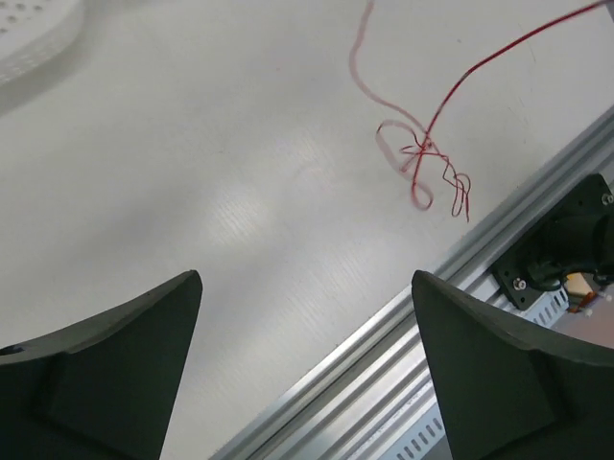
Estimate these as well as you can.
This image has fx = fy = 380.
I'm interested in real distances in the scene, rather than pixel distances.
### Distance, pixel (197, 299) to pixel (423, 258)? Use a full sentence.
The distance separating pixel (197, 299) and pixel (423, 258) is roughly 32.0 cm.

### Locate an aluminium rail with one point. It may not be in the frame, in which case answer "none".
(404, 317)

